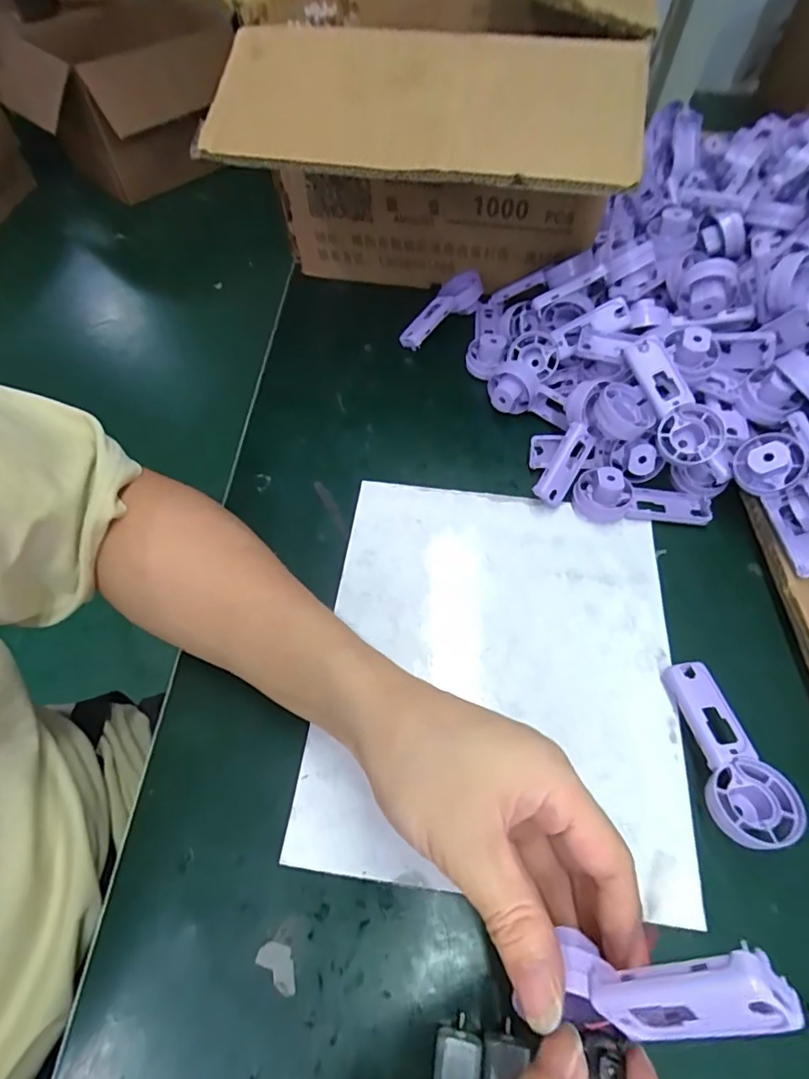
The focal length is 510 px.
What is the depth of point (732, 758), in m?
0.27
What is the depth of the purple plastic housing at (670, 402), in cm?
35.3
